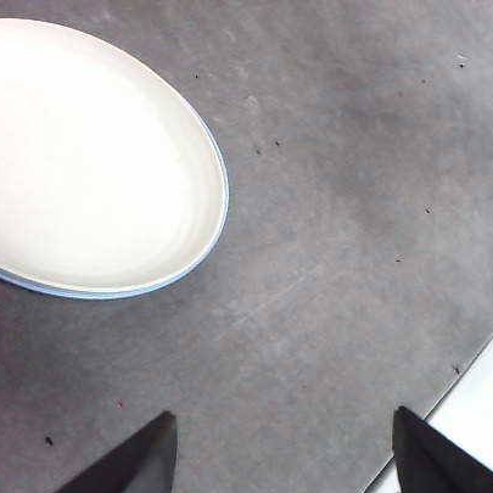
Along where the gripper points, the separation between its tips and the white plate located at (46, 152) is 27.6 centimetres.
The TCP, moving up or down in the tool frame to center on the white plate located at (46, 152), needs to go 2.9 centimetres up.
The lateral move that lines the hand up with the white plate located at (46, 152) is 16.1 centimetres to the left.
